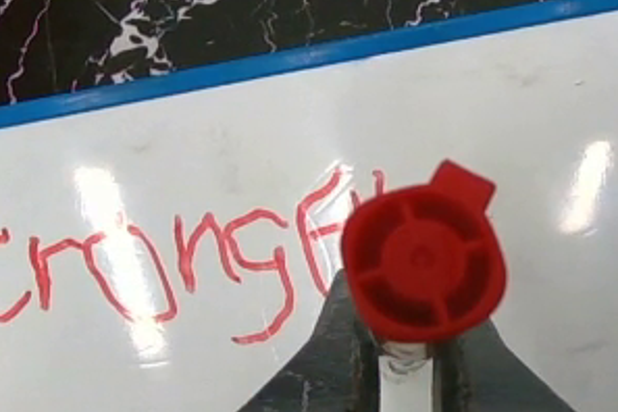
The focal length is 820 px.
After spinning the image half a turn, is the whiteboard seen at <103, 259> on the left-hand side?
no

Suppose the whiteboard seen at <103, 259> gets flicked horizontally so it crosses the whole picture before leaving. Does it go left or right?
right

